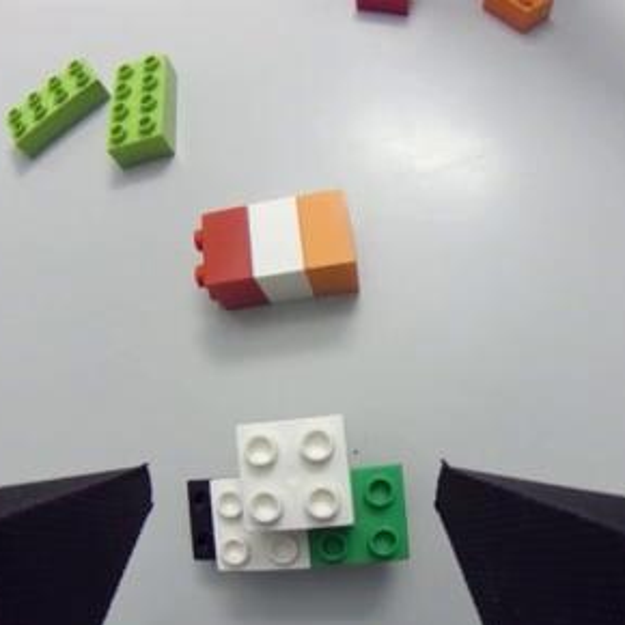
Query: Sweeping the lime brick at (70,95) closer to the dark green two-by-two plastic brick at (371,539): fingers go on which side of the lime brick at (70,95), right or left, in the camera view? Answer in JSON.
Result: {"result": "left"}
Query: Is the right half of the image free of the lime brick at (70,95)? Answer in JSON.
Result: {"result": "yes"}
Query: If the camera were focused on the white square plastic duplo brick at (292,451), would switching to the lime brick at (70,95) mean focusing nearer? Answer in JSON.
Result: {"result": "no"}
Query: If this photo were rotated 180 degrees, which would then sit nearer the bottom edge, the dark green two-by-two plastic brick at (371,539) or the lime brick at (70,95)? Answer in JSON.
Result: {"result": "the lime brick"}
